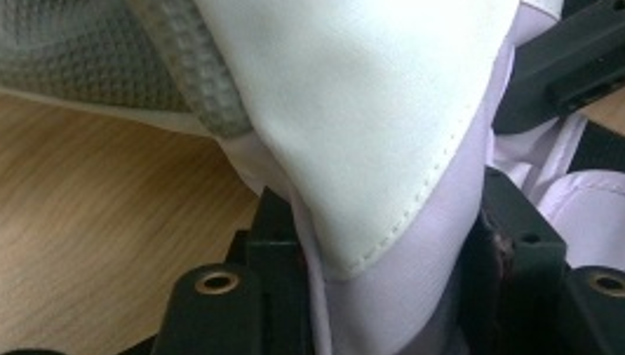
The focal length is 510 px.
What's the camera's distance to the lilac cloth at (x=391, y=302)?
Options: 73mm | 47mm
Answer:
73mm
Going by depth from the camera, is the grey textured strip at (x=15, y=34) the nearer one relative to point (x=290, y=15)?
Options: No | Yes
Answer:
No
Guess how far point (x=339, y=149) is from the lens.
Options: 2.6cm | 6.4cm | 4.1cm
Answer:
6.4cm
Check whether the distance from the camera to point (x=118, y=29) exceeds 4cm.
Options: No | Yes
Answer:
Yes
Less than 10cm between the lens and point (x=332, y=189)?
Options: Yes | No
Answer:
Yes
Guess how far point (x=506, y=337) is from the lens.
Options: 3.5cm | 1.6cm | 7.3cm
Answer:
7.3cm
